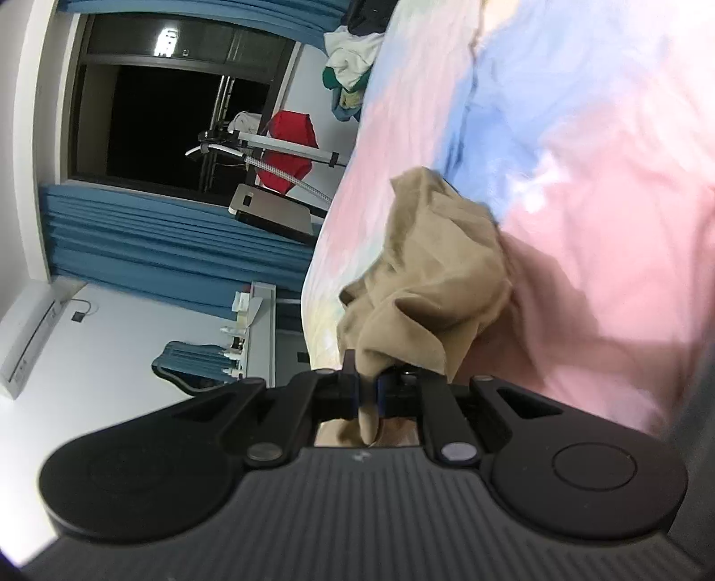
**Question:** What distance is the surface at (582, 91) from the camera at?
**Answer:** 0.19 m.

**Question:** Could you tell me how far apart the surface at (235, 215) and the surface at (144, 244) really are?
**Answer:** Looks like 1.27 m.

**Question:** I want to know how far the surface at (305, 229) is from the camera.
**Answer:** Approximately 1.40 m.

**Question:** Assess if the surface at (144, 244) is at a larger distance from the camera than the surface at (352, 181). Reply YES or NO.
**Answer:** YES.

**Question:** Tell me the distance between the camera and the surface at (138, 212).
**Answer:** That's 1.83 m.

**Question:** distance from camera to the surface at (554, 94)?
**Answer:** 0.22 m, roughly.

**Question:** Check whether the distance from the camera to the surface at (235, 215) exceeds 0.9 m. Reply YES or NO.
**Answer:** YES.

